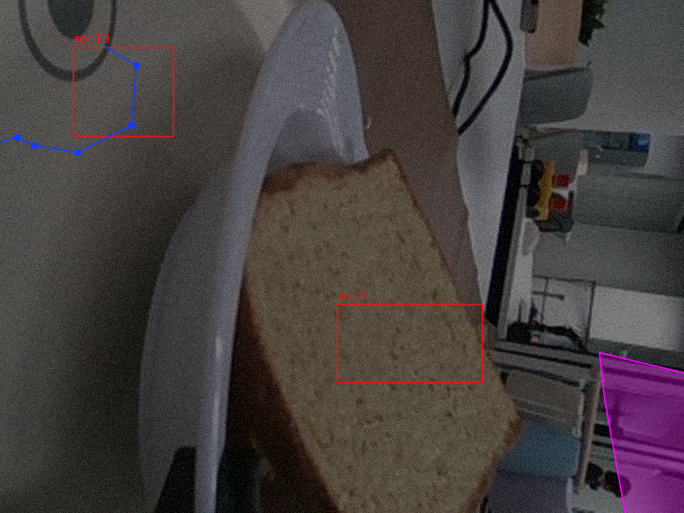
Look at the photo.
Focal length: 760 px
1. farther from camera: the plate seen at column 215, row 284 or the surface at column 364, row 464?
The surface at column 364, row 464.
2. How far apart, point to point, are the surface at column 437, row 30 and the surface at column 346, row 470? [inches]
17.9 inches.
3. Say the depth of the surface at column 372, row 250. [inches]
9.6 inches.
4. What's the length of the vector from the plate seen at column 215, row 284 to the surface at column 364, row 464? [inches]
2.9 inches.
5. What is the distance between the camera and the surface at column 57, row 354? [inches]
6.7 inches.
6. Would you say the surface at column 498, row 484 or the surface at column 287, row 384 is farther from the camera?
The surface at column 498, row 484.
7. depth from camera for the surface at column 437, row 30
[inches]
22.8 inches.
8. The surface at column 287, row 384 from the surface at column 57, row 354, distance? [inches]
2.1 inches.
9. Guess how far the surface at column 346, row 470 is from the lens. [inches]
7.4 inches.
